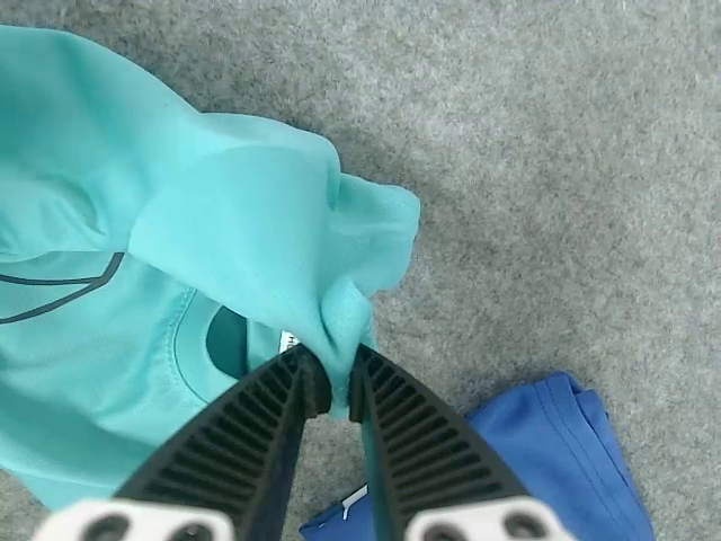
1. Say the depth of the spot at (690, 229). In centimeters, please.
30.7 centimeters
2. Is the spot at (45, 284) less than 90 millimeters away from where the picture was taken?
no
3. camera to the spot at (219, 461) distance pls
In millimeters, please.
90 millimeters
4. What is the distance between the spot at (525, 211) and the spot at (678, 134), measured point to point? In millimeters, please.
107 millimeters
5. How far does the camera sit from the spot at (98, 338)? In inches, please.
7.9 inches
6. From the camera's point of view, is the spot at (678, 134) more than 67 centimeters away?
no
